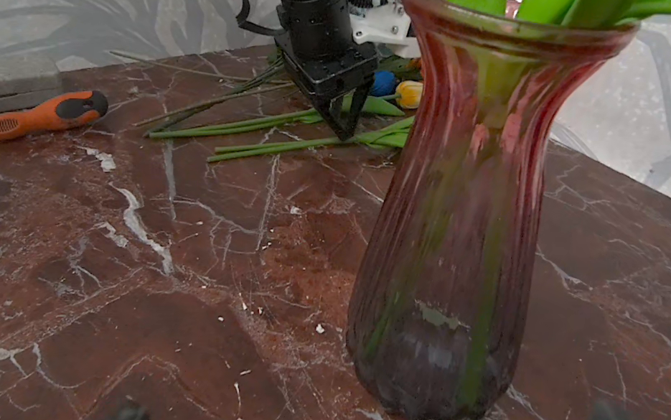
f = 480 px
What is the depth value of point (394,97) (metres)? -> Somewhere near 0.614 metres.
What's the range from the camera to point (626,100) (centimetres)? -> It's 55.4 centimetres away.
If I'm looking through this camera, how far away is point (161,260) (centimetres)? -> 36.9 centimetres, roughly.
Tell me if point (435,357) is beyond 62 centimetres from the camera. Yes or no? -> no
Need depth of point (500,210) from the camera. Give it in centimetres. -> About 21.6 centimetres from the camera.
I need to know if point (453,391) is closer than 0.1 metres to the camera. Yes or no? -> no
